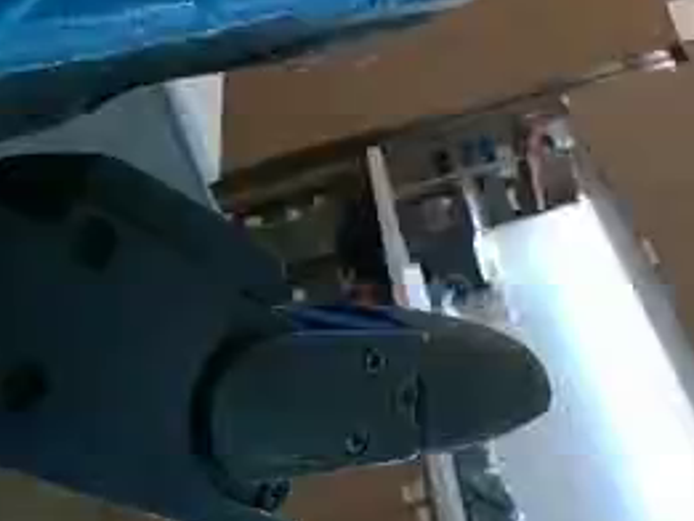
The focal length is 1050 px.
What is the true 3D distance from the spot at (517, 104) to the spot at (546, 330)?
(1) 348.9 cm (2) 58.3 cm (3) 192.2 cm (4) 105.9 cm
4
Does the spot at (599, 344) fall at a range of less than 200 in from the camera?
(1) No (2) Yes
2
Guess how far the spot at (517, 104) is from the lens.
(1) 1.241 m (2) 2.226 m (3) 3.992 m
3
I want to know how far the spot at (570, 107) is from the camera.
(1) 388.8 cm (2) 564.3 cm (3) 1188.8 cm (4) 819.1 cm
1
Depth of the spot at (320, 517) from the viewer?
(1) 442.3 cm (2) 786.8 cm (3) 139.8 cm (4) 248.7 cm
4
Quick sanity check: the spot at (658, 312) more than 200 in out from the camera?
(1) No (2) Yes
1
